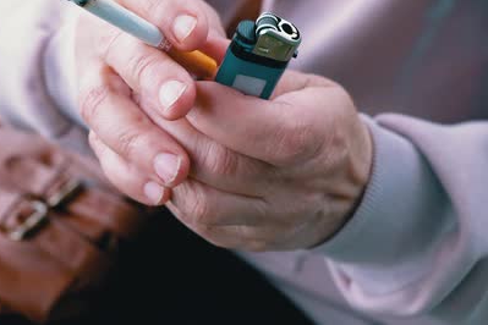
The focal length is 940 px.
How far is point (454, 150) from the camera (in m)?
0.493
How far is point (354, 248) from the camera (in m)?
0.504
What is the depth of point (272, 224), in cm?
46.0
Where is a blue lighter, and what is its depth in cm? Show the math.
Position in the image: (258, 55)
Edges: (234, 87), (285, 21)
Apparent size = √((285 − 234)² + (87 − 21)²) = 83 px
Real size ≈ 3.5 cm
Distance = focal length × real size / apparent size = 940 × 3.5 / 83 = 39.6 cm
